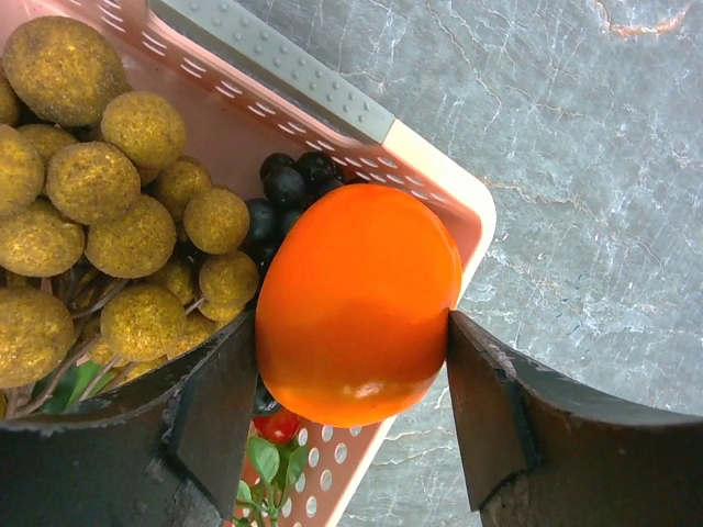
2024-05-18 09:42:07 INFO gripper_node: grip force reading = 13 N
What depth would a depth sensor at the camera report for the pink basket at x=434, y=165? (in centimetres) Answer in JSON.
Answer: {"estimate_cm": 15.7}
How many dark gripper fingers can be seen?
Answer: There are two dark gripper fingers in view.
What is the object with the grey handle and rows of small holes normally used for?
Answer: It is normally used for holding and carrying things such as fruit or shopping.
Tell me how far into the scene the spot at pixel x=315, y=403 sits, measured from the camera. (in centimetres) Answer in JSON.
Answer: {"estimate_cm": 12.4}
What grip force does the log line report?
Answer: The log line reports a grip force of 13 N.
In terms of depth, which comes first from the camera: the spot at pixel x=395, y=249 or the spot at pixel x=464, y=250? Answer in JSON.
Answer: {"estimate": "spot at pixel x=395, y=249"}
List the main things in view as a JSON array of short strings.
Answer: ["pink basket", "smooth orange rounded object", "bunch of yellow-brown round balls", "cluster of shiny black balls", "small red object", "green leaves", "grey marbled surface", "dark gripper fingers"]
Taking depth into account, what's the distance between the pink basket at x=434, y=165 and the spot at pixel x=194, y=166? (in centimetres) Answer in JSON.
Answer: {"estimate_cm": 8.6}
